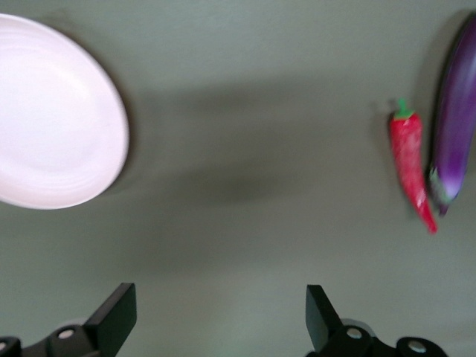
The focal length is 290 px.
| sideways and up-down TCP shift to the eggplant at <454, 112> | 25.3 centimetres to the right, then 12.6 centimetres up. |
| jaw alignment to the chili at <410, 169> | 22.2 centimetres to the right, then 6.1 centimetres up. |
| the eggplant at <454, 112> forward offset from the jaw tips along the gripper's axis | 17.1 centimetres. |
